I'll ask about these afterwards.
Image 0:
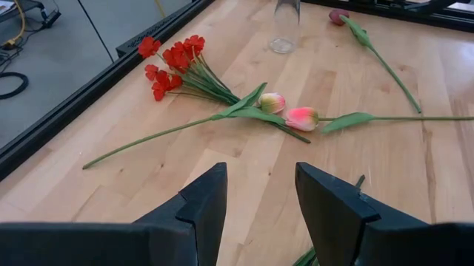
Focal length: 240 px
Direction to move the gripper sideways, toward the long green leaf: right.
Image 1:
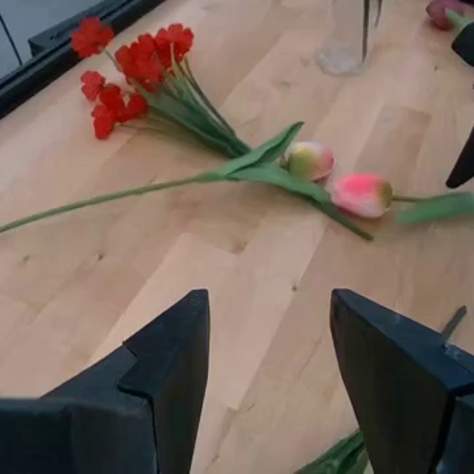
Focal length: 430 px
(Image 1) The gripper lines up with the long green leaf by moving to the right.
